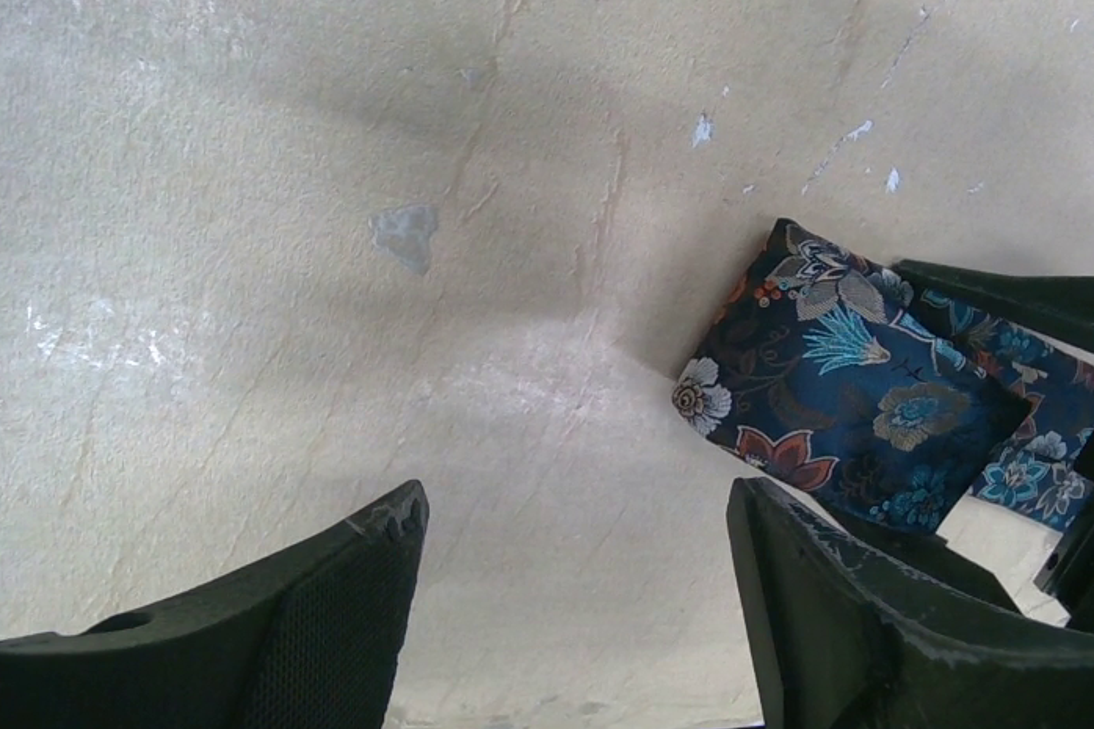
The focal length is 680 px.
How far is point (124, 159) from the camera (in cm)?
14.3
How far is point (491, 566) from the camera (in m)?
0.215
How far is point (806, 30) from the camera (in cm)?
18.8
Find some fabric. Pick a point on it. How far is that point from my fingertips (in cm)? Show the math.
Where the fingertips would meet: pixel (590, 494), depth: about 14.8 cm
Fabric: pixel (825, 389), depth: about 18.2 cm
Forward = object depth - fingertip depth = 18.2 - 14.8 = 3.4 cm
Right of the fingertips: about 6.1 cm
Down from the fingertips: about -2.2 cm
Total distance = sqrt(forward^2 + right^2 + down^2) = sqrt(3.4^2 + 6.1^2 + (-2.2)^2) = 7.3 cm
